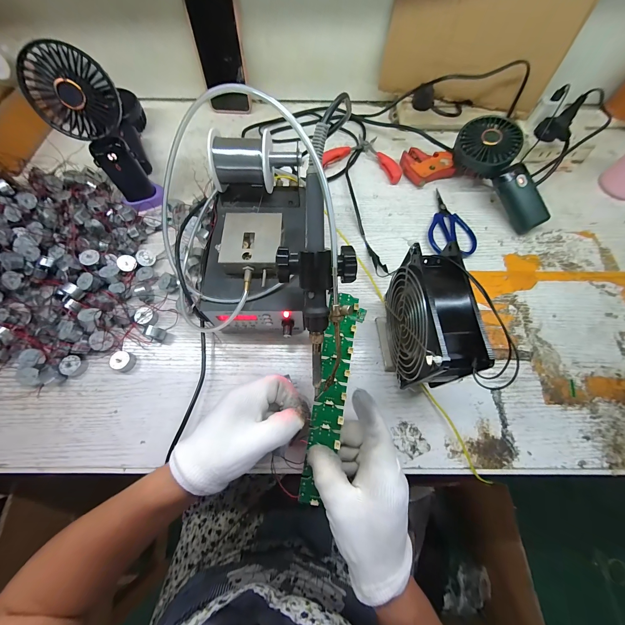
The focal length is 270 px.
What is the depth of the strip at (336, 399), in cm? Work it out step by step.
Opposite edges: (350, 295), (309, 505)
Actual span parallel to the image plane ≈ 20.9 cm
Apparent span = √((350 - 309)² + (505 - 295)²) = 214 px
Distance = focal length × actual span / apparent span = 270 × 20.9 / 214 = 26.4 cm
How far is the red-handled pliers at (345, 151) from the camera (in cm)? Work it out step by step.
Opposite edges: (324, 152), (402, 171)
Actual span parallel to the image plane ≈ 14.0 cm
Apparent span = √((402 - 324)² + (171 - 152)²) = 80 px
Distance = focal length × actual span / apparent span = 270 × 14.0 / 80 = 47.2 cm
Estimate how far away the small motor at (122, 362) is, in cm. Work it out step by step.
Opposite edges: (108, 361), (136, 361)
Actual span parallel to the image plane ≈ 3.4 cm
Apparent span = 136 - 108 = 28 px
Distance = focal length × actual span / apparent span = 270 × 3.4 / 28 = 32.8 cm
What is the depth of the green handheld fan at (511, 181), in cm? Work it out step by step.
Opposite edges: (464, 124), (549, 218)
Actual span parallel to the image plane ≈ 19.0 cm
Apparent span = √((549 - 464)² + (218 - 124)²) = 127 px
Distance = focal length × actual span / apparent span = 270 × 19.0 / 127 = 40.4 cm
